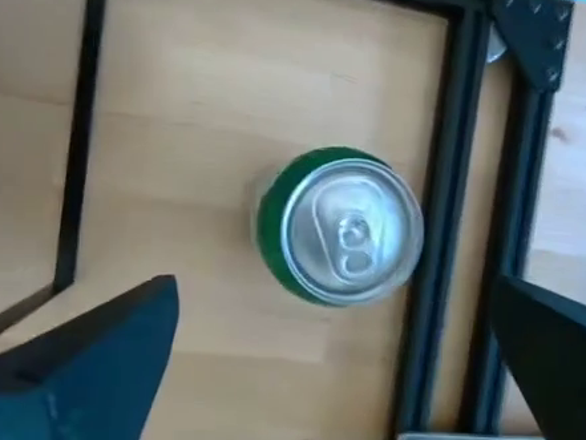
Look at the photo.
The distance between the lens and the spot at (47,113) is 24.9 cm.
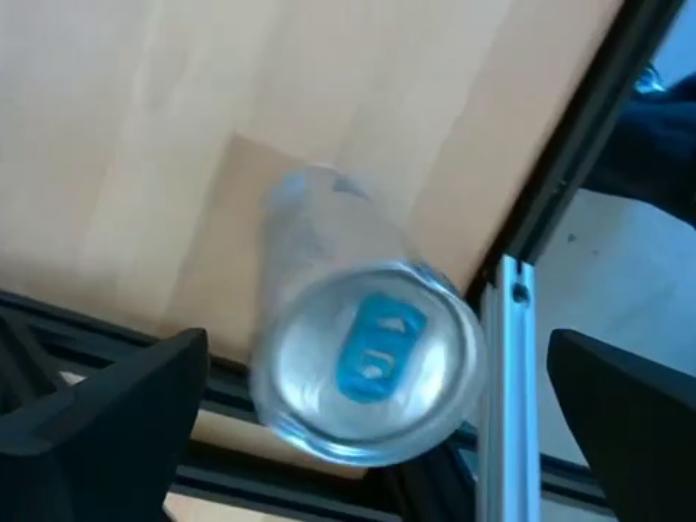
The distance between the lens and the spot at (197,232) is 22.3 cm.
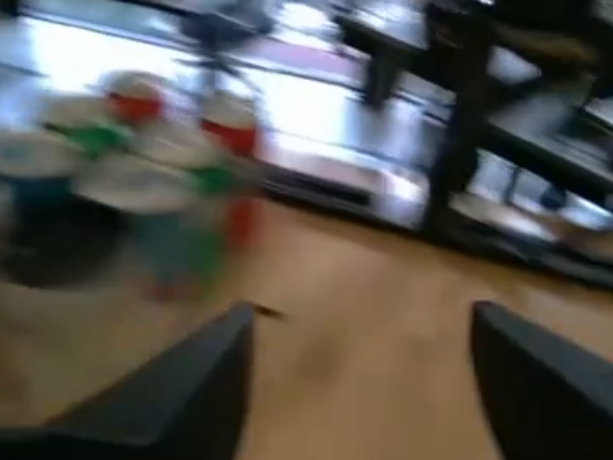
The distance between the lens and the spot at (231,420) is 8.8 cm.
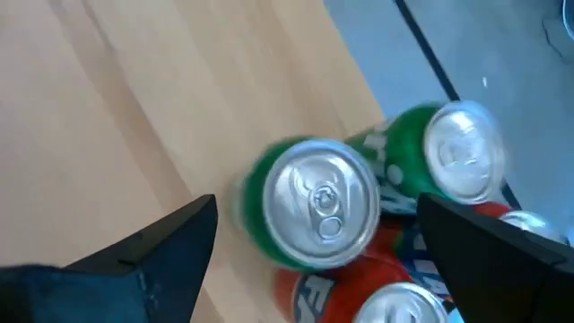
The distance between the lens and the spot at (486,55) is 170.3 cm.
